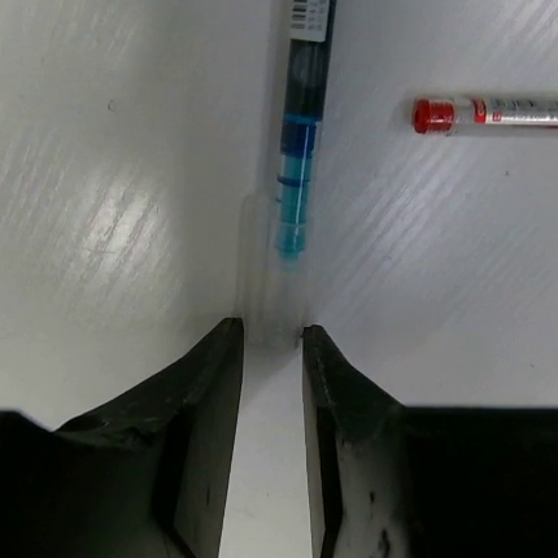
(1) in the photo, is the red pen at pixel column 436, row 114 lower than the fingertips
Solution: No.
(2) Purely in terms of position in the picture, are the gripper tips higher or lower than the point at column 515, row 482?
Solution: Higher.
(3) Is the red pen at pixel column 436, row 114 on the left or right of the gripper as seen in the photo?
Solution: Right.
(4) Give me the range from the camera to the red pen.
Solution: 12.4cm.
